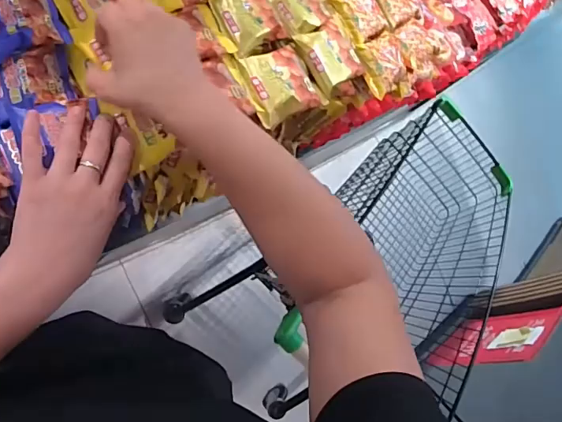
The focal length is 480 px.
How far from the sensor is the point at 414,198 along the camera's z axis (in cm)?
147.8

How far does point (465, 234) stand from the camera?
4.519 ft

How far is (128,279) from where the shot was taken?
1.505m

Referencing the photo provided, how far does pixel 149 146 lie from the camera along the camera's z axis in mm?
430

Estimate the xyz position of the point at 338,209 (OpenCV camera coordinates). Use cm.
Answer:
(4.9, 0.0, 40.9)

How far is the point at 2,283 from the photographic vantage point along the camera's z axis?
0.319m

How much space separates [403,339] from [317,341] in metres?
0.073

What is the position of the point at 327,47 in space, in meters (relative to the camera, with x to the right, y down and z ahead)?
(0.061, -0.188, 0.550)

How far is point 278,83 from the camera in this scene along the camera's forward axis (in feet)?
1.686

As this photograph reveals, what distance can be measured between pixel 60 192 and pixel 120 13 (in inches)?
6.42

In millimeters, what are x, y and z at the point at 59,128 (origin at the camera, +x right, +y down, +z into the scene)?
(-190, -69, 379)

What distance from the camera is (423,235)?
58.45 inches

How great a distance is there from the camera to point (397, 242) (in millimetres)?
1460

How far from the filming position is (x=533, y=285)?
67.12 inches
